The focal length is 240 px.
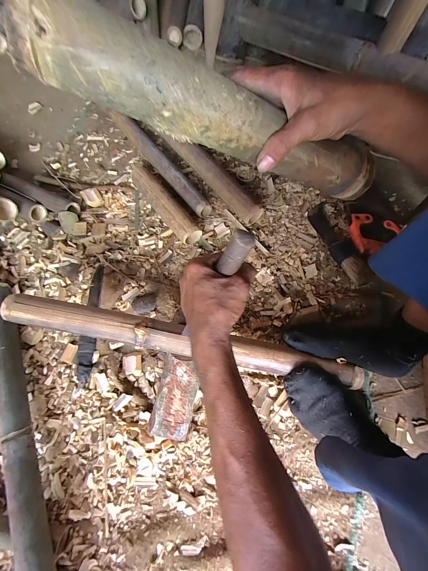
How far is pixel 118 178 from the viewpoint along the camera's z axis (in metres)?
0.68

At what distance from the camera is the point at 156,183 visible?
60.0cm

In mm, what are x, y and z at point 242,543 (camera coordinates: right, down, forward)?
(22, 196, 180)

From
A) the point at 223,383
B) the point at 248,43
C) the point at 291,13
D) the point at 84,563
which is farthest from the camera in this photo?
the point at 248,43

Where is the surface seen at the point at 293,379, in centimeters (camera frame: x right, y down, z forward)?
(14.4, 16.8, 42.7)

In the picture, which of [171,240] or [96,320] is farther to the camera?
[171,240]

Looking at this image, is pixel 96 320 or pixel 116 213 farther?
pixel 116 213

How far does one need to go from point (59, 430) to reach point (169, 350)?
0.916 feet

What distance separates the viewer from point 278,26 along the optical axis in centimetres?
52.8

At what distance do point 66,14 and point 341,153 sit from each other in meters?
0.30

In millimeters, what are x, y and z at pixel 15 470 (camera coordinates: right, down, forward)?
(-322, 300, 387)

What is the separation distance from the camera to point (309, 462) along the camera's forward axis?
1.438 feet

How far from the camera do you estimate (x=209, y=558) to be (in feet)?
1.28

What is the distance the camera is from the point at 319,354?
44.4 cm

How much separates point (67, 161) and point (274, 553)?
0.92 m

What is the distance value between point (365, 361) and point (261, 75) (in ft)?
1.52

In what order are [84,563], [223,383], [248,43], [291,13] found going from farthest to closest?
[248,43]
[291,13]
[84,563]
[223,383]

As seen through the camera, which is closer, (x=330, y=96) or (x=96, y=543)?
(x=330, y=96)

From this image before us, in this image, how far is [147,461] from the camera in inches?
17.41

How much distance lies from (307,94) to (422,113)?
13.5 cm

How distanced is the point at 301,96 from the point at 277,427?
517 mm

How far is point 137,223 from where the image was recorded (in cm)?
63.2

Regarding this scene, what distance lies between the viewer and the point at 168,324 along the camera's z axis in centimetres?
44.4
